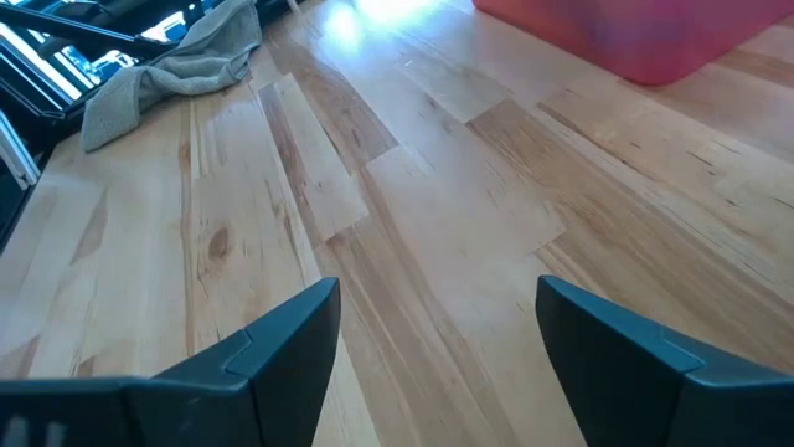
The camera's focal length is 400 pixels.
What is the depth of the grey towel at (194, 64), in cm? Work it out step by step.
Actual size: about 28.2 cm
Endpoints: (80, 141), (258, 23)
Size in pixels = sqrt((258 - 80)^2 + (141 - 23)^2) = 214 px
Distance = focal length * actual size / size in pixels = 400 * 28.2 / 214 = 52.7 cm
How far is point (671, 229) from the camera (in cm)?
18.3
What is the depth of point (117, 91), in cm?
50.2
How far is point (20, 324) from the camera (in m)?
0.323
